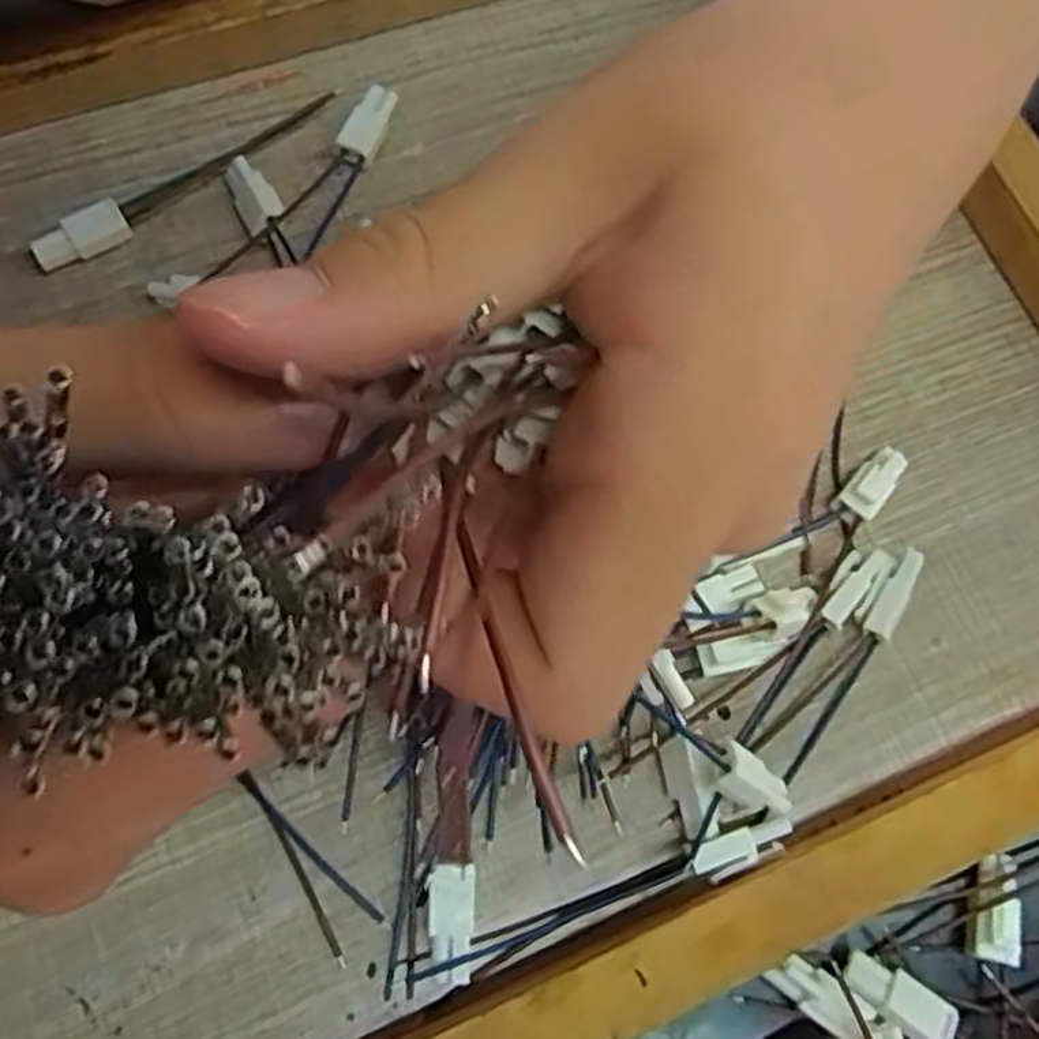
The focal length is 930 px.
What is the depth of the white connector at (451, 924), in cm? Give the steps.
Edges: (451, 863), (451, 986)
Physical size ≈ 2.8 cm
Size in pixels = 986 - 863 = 123 px
Depth = focal length · physical size / size in pixels = 930 · 2.8 / 123 = 21.2 cm
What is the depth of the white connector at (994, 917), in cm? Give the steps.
Edges: (994, 854), (993, 963)
Physical size ≈ 2.7 cm
Size in pixels = √((994 - 993)² + (963 - 854)²) = 109 px
Depth = focal length · physical size / size in pixels = 930 · 2.7 / 109 = 23.0 cm
